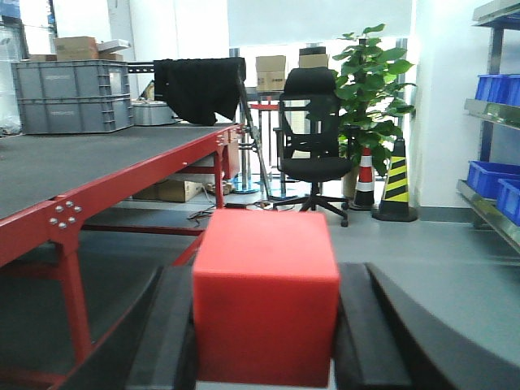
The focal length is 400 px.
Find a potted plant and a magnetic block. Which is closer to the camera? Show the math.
Potted plant: at (374, 73), depth: about 333.2 cm
Magnetic block: at (266, 296), depth: about 8.7 cm
Depths: 8.7 < 333.2
Closer to the camera: magnetic block
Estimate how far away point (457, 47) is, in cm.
273.6
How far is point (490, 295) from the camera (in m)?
2.00
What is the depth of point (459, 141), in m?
2.86
